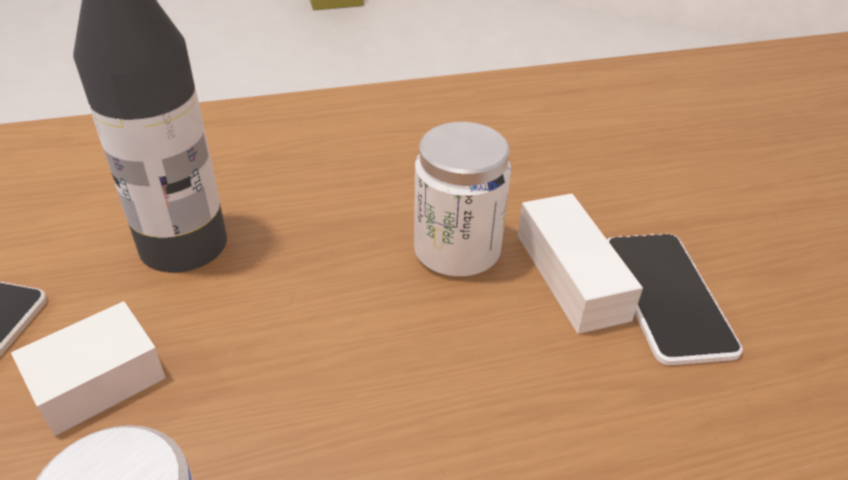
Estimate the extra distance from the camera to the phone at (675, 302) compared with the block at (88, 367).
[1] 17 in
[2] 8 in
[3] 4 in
3
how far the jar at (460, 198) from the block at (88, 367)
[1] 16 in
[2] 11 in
2
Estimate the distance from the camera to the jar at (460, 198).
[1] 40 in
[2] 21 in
2
